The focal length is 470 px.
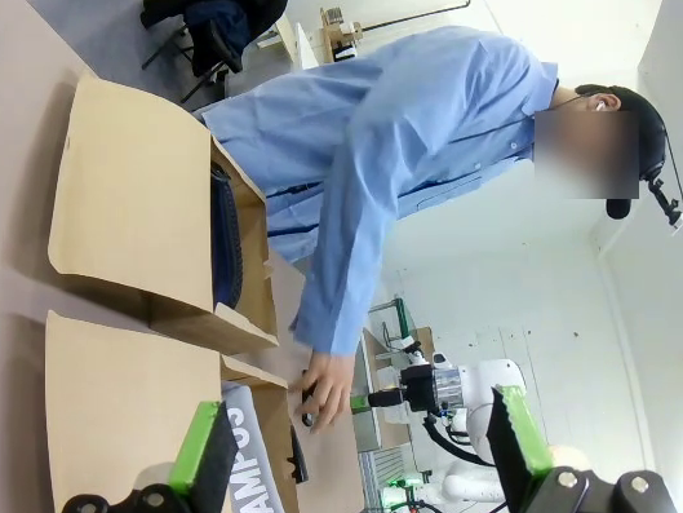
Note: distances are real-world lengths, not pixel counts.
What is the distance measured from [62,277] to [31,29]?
0.259 metres

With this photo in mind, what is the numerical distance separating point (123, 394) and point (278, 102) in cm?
58.8

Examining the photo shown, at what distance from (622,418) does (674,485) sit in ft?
2.495

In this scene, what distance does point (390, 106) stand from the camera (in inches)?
26.36

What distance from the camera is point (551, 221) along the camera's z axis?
3.927m

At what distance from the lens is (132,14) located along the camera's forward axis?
1.904 m

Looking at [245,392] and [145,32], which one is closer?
[245,392]

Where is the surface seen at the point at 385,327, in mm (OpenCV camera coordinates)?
(241, 390, 2547)

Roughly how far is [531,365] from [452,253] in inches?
49.94

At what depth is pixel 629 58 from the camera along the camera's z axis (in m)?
2.836

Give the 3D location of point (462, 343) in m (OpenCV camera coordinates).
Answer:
(1.035, 0.735, 3.860)

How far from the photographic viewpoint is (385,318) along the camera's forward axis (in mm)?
2559

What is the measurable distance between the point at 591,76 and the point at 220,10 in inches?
107.69

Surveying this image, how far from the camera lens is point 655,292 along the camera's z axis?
307.9 cm

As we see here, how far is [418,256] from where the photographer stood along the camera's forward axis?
4.397 meters

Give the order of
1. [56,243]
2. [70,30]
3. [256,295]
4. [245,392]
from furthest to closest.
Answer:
[70,30]
[256,295]
[245,392]
[56,243]

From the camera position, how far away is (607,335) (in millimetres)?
3583

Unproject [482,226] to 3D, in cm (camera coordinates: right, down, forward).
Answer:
(123.8, -26.8, 399.9)

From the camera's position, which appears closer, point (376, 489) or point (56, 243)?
point (56, 243)

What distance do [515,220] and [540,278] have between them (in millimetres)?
579

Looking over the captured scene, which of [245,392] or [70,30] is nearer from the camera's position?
[245,392]

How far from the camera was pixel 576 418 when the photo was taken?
3339mm

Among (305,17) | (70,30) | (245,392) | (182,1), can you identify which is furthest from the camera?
(305,17)
